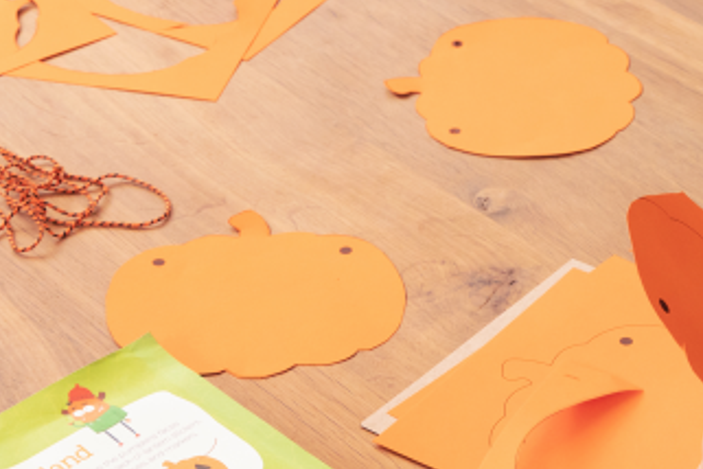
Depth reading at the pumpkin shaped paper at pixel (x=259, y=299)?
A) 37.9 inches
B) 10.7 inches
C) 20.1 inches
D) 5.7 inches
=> A
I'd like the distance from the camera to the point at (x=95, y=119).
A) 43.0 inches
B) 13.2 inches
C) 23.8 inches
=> A
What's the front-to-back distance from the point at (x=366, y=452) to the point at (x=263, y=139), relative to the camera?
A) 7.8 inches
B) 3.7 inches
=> A
